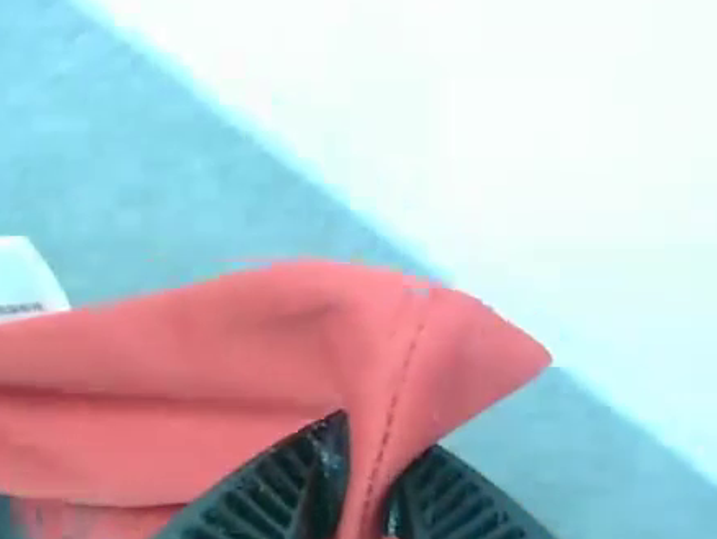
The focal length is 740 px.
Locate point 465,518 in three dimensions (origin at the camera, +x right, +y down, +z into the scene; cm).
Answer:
(1.6, 3.6, 10.5)

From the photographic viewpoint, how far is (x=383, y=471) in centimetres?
11.9

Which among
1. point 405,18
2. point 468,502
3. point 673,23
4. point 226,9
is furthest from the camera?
point 226,9

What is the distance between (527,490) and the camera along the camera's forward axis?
0.421 meters

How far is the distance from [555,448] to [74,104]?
36.2 centimetres

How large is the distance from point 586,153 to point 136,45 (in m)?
0.305

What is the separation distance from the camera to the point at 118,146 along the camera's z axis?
1.532 ft

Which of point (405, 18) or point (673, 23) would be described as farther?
point (405, 18)

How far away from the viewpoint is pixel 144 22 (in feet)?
1.712

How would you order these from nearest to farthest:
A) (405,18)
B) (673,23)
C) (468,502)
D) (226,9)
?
(468,502)
(673,23)
(405,18)
(226,9)

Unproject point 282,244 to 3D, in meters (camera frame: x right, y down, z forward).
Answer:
(-0.047, -0.015, 0.465)

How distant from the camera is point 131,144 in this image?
470mm

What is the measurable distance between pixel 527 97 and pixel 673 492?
10.38 inches

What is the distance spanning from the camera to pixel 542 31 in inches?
15.91

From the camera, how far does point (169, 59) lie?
1.696ft

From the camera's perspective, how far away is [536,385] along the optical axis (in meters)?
0.466

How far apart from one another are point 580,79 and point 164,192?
0.251m

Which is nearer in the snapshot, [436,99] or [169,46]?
[436,99]

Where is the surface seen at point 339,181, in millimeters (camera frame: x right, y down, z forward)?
(-12, -59, 503)

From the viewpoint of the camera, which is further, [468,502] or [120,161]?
[120,161]

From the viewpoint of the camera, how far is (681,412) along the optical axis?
0.470 m

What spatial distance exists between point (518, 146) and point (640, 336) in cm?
14.6

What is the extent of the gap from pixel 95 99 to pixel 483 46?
9.49 inches
